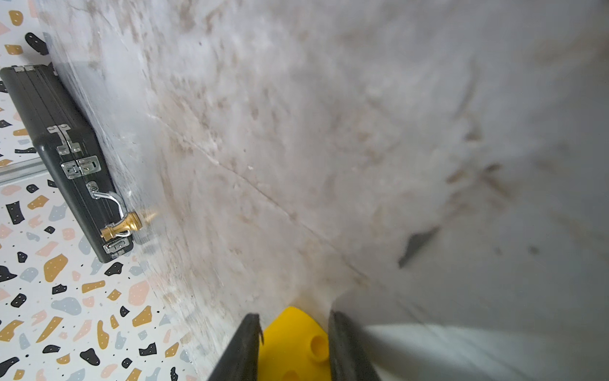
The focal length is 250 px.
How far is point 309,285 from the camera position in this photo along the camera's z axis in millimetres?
101

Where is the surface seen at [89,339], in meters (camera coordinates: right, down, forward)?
(-0.558, 0.360, 0.618)

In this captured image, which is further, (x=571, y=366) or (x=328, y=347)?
(x=328, y=347)

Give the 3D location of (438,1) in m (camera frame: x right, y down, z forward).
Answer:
(0.022, -0.029, 0.041)

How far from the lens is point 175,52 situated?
4.08 inches

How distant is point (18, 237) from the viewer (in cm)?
59.2

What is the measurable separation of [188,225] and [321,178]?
0.15 m

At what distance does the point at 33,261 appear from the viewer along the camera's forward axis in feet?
1.96

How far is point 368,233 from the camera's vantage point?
7.0 cm

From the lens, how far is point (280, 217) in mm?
96

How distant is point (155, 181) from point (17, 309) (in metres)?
0.71

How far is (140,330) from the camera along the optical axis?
0.68 meters

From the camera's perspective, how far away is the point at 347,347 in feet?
0.25

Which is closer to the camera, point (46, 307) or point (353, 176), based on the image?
point (353, 176)

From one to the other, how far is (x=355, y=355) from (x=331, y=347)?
2.6cm

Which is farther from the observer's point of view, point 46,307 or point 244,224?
point 46,307

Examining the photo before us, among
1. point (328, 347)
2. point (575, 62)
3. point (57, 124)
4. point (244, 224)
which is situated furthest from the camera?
point (57, 124)

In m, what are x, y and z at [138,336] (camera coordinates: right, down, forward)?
(-0.467, 0.381, 0.675)

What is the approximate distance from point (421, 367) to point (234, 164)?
0.09m

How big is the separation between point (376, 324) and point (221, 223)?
96mm

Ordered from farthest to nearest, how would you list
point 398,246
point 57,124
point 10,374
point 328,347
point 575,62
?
point 10,374, point 57,124, point 328,347, point 398,246, point 575,62

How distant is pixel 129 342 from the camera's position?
660mm

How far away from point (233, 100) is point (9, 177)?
89.4cm
